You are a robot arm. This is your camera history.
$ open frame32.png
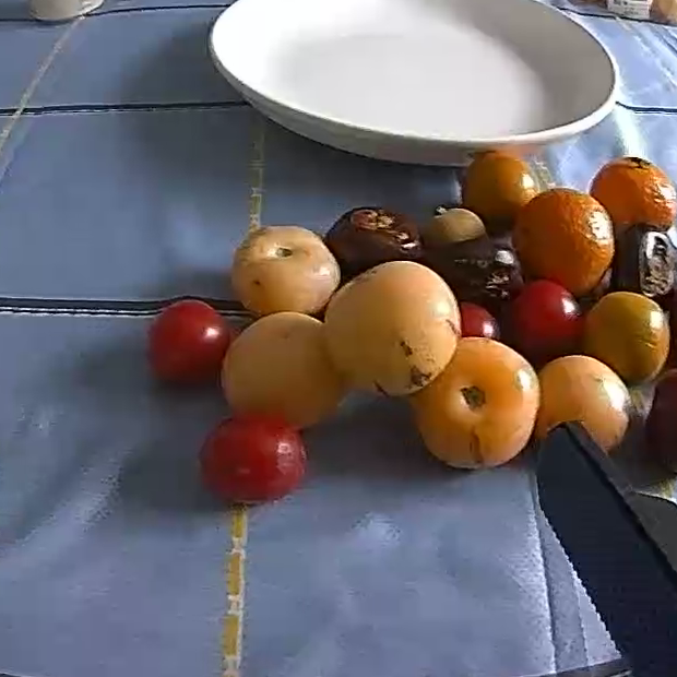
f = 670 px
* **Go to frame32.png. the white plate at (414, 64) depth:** 432 millimetres
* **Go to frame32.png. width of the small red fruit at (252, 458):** 33 millimetres
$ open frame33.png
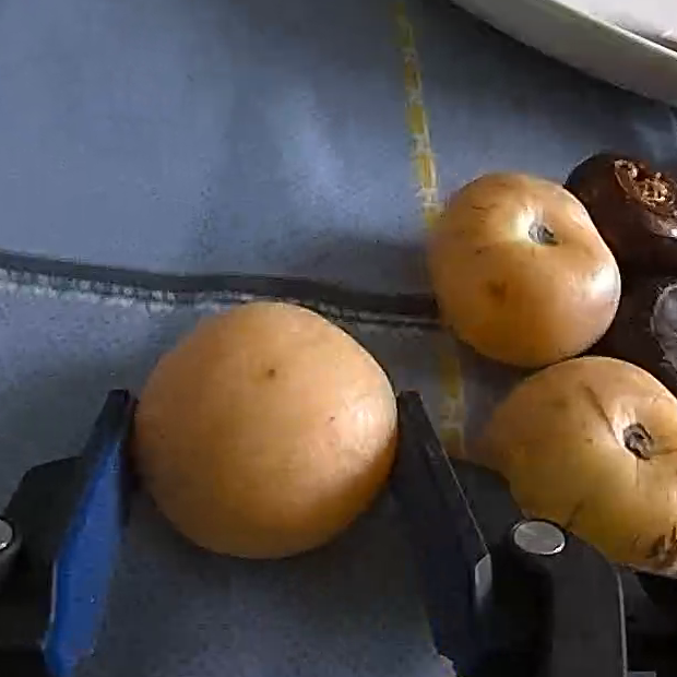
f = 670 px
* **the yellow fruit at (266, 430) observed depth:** 97 millimetres
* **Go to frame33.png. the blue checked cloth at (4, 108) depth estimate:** 177 millimetres
